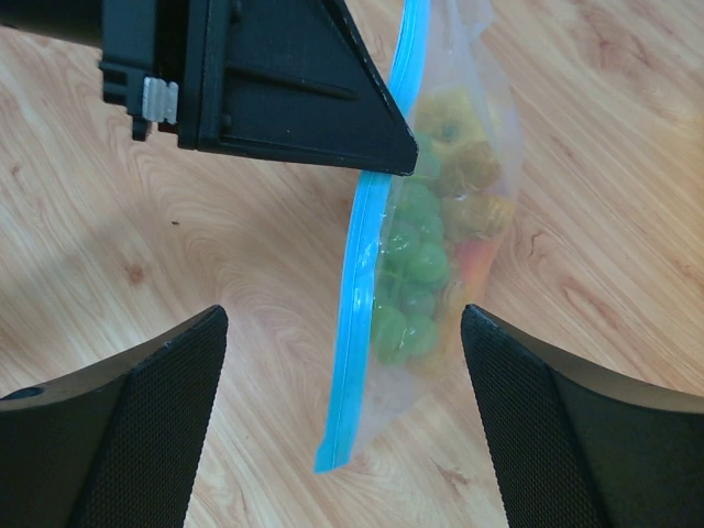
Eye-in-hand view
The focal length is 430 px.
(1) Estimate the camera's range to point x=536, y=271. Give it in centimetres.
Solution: That's 31.7 centimetres.
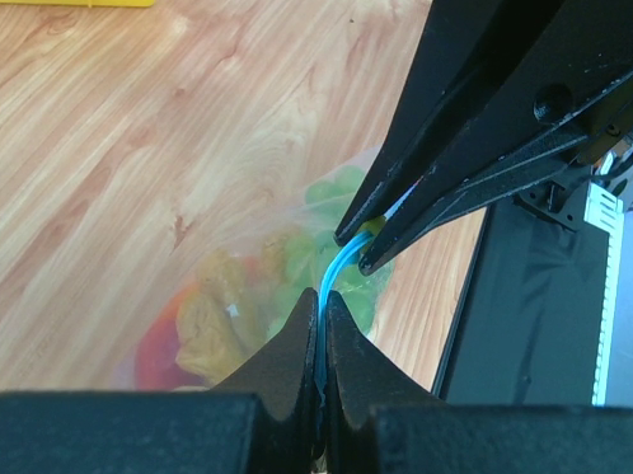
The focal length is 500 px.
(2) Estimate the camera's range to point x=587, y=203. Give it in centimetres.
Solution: That's 45.5 centimetres.
